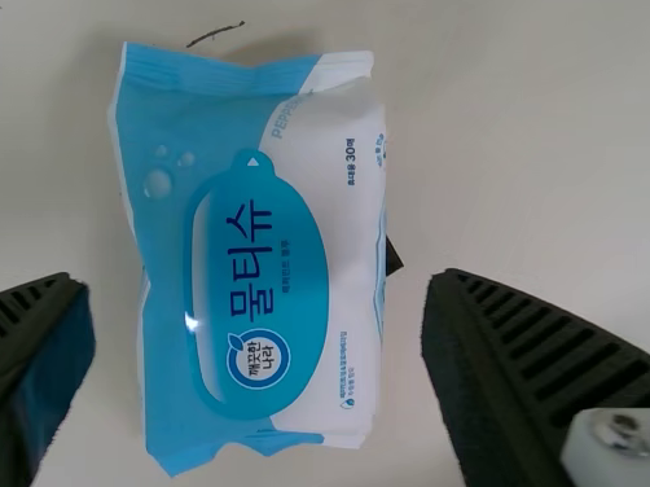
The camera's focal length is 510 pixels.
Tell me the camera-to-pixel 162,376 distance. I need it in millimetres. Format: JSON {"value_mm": 153}
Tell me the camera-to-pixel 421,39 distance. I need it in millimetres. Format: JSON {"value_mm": 191}
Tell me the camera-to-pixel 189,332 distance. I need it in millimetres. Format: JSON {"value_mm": 148}
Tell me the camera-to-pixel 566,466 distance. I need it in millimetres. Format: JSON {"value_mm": 68}
